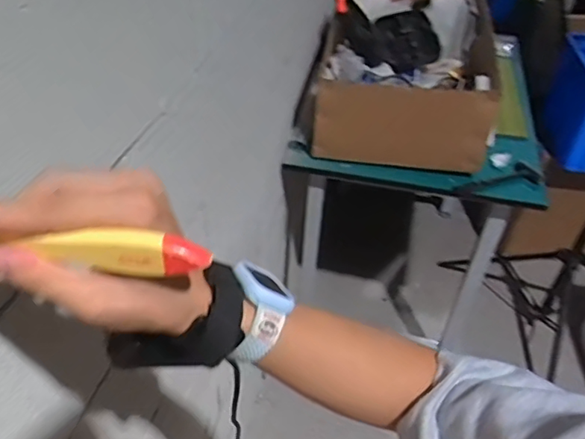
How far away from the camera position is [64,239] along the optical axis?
0.249 m

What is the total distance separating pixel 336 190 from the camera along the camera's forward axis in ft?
6.537

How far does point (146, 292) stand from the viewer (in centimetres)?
27.5

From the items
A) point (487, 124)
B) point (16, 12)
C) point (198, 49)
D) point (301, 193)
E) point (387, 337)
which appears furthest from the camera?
point (301, 193)

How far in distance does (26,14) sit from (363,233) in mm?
1791

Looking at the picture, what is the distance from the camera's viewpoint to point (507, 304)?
2.042 m

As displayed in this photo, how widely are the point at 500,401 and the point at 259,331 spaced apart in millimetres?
152

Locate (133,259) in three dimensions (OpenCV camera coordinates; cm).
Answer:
(-7.7, 1.9, 25.4)

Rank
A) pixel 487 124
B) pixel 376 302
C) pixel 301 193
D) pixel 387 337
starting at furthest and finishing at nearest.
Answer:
pixel 376 302
pixel 301 193
pixel 487 124
pixel 387 337

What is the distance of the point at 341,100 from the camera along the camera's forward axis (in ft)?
4.124

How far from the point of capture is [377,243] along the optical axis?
6.884 feet

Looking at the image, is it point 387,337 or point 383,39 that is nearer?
point 387,337

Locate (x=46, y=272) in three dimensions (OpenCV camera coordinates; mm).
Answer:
(-122, 26, 254)

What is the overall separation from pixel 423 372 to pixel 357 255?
1.685 m

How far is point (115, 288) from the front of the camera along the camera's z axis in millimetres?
267

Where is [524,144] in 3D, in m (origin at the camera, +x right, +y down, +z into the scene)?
(0.544, -0.177, 1.382)

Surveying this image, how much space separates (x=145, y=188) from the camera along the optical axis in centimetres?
27.4

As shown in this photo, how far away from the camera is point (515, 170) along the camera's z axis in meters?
1.308

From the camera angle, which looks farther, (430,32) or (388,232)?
(388,232)

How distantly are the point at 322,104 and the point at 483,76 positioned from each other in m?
0.341

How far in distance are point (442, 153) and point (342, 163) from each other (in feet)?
0.736

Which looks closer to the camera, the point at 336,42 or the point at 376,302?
the point at 336,42

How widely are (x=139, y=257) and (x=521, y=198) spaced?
1149 mm
